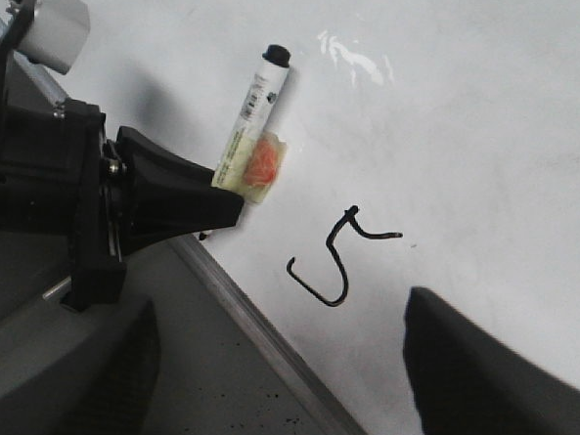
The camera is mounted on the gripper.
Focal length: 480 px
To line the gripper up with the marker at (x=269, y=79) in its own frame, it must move four centimetres up.
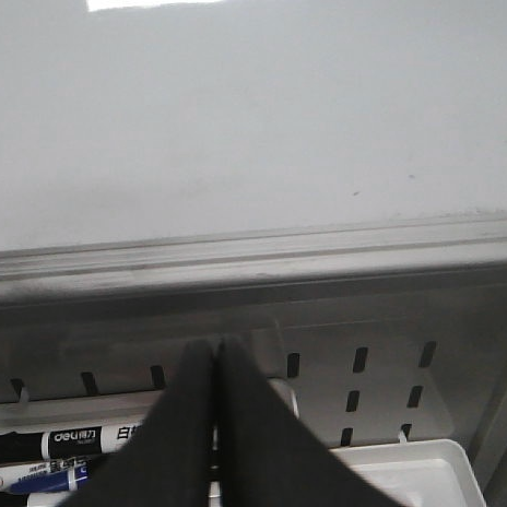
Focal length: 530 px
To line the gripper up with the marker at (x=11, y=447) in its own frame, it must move fifteen centimetres down.
